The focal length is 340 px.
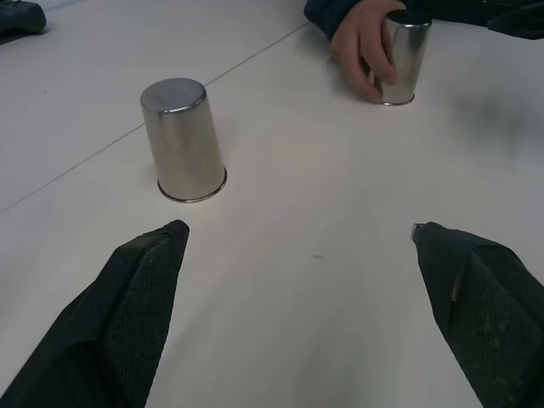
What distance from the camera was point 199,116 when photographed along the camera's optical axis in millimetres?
232

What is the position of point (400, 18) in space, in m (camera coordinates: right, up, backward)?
(0.126, 0.183, -0.323)

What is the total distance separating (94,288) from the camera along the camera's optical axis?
0.066 metres

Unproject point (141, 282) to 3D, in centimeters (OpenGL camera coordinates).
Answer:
(-2.7, -1.6, -7.0)

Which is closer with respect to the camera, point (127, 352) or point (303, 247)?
point (127, 352)

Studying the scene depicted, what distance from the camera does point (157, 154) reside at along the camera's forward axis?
24.8 centimetres

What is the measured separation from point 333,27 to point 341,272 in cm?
30.8

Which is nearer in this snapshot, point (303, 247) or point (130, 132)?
point (303, 247)

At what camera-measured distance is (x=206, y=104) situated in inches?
9.30

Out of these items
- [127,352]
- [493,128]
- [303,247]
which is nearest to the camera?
[127,352]

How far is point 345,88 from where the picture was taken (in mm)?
384

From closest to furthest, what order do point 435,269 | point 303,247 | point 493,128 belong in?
point 435,269 < point 303,247 < point 493,128

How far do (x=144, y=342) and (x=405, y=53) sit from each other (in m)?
0.354

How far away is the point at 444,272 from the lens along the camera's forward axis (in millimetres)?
82

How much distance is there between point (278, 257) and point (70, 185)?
19.1 centimetres

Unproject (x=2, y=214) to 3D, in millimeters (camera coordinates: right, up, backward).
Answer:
(-212, -7, -260)

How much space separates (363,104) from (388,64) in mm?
47

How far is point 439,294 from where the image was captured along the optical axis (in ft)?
0.282

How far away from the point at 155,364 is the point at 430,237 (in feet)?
0.254

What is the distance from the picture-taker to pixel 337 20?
1.252 feet

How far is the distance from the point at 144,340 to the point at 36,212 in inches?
9.82

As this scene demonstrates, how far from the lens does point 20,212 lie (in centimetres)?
26.2
